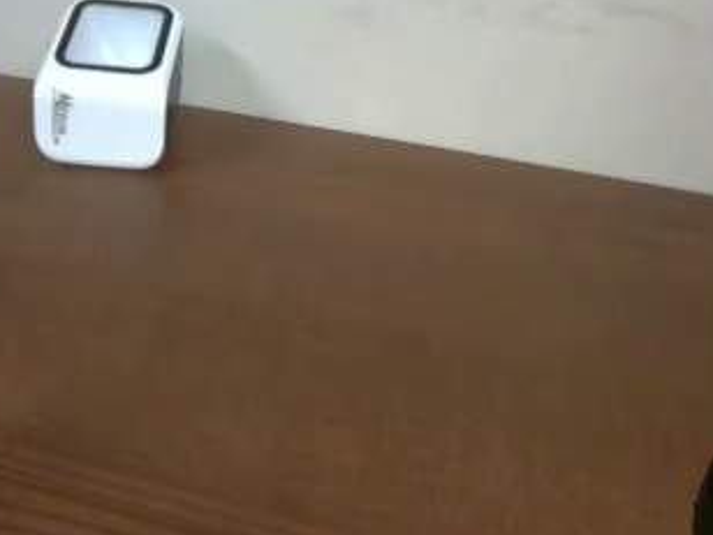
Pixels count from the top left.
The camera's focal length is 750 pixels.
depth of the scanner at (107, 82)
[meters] 0.498 m.
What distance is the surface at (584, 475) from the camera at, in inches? 13.6 in.
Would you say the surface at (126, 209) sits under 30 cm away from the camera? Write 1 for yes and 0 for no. 0
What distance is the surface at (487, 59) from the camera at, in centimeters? 58.7 cm.
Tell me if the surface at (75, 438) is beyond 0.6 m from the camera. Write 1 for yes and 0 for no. 0
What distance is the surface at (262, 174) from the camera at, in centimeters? 54.8 cm.
